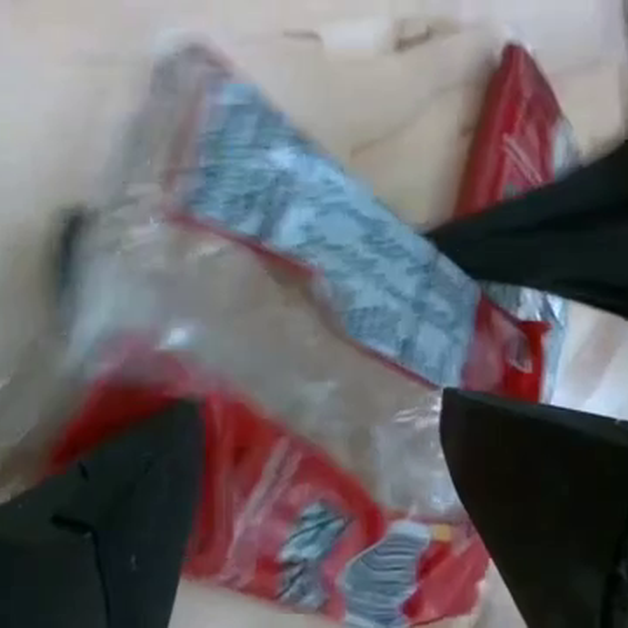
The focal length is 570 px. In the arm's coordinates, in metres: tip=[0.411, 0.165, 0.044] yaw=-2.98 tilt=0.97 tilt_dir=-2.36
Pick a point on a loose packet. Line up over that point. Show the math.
Loose packet: pixel (314, 351)
Going straight down, the gripper lands at: (243, 416)
Gap right in the image ~ 0.021 m
Gap up in the image ~ 0.015 m
Image right, in the arm's axes = (cos(yaw), sin(yaw)) = (cos(-2.98), sin(-2.98)) = (-0.987, -0.161)
Image up, in the arm's axes = (-sin(yaw), cos(yaw)) = (0.161, -0.987)
Move = gap right * image right + gap up * image up = 0.021 * (-0.987, -0.161) + 0.015 * (0.161, -0.987) = (-0.018, -0.018) m
Target = tip + move = (0.411, 0.165) + (-0.018, -0.018) = (0.393, 0.147) m
Distance to move = sqrt((-0.018)**2 + (-0.018)**2) = 0.025 m
Already lined up (within 0.02 m)? 0.025 >= 0.02, so no
